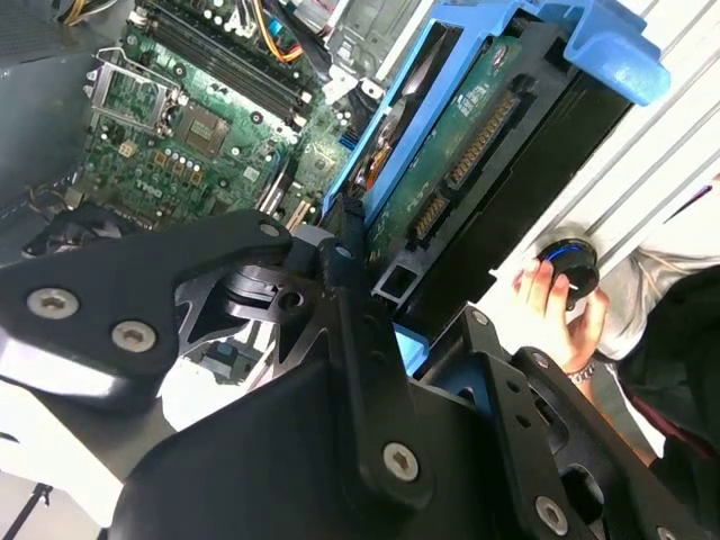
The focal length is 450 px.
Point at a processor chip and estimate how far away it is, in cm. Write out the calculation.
Pixel: (204, 129)
Endpoints: (182, 118), (221, 142)
Span in the image = √((221 - 182)² + (142 - 118)²) = 46 px
True span ≈ 4.0 cm
Depth = focal length × true span / span in the image = 450 × 4.0 / 46 = 39.1 cm
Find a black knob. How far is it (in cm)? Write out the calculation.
Pixel: (574, 258)
Endpoints: (559, 241), (589, 293)
Span in the image = √((589 - 559)² + (293 - 241)²) = 60 px
True span ≈ 6.0 cm
Depth = focal length × true span / span in the image = 450 × 6.0 / 60 = 45.0 cm
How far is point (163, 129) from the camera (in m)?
0.411
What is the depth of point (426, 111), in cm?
13.8
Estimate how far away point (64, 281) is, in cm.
6.9
